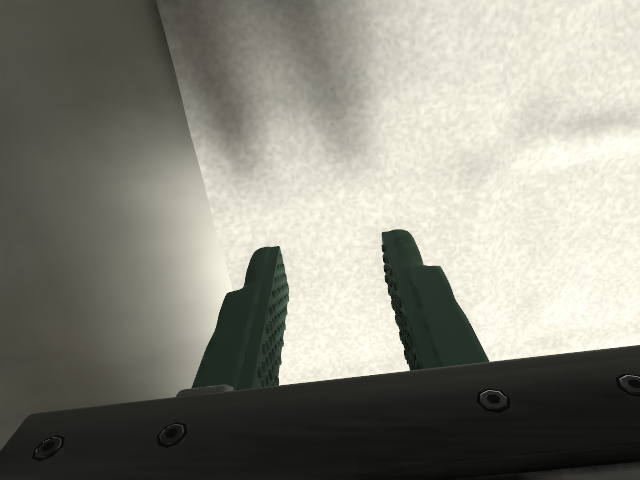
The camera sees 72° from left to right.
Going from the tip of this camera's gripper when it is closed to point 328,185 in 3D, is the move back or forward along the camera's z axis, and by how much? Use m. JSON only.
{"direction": "forward", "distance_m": 0.041}

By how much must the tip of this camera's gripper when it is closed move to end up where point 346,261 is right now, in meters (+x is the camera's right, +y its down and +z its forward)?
(0.008, 0.003, 0.059)

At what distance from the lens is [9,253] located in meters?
0.216

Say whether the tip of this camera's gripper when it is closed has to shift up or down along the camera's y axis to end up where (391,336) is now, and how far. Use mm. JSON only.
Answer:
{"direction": "down", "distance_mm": 45}

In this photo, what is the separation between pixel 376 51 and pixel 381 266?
101 millimetres

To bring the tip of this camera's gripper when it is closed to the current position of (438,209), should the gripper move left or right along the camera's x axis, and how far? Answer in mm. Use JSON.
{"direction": "right", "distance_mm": 52}

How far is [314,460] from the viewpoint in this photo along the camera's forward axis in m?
0.062

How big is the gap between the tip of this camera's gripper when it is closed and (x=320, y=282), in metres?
0.065

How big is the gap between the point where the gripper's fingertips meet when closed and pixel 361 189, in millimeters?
55

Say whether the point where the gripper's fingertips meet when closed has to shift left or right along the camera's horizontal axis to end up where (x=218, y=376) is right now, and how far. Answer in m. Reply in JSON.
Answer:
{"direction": "left", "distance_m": 0.028}

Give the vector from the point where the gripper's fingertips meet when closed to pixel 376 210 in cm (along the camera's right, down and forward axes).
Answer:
(2.2, -2.2, 4.8)

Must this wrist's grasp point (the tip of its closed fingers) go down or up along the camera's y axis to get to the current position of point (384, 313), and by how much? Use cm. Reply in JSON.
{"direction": "down", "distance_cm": 3.1}

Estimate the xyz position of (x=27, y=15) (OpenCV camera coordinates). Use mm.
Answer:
(-116, -89, 174)

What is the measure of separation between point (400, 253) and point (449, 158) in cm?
8.2

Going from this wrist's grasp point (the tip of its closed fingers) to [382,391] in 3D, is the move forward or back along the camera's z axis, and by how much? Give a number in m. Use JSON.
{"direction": "back", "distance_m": 0.092}

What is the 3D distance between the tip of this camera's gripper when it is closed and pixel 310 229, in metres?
0.053

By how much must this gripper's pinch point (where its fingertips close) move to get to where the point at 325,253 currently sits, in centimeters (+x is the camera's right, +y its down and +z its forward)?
(-0.2, -0.1, 5.6)

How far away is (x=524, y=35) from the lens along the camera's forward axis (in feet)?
0.593

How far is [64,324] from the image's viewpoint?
23.5 cm

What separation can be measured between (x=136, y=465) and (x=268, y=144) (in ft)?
0.494
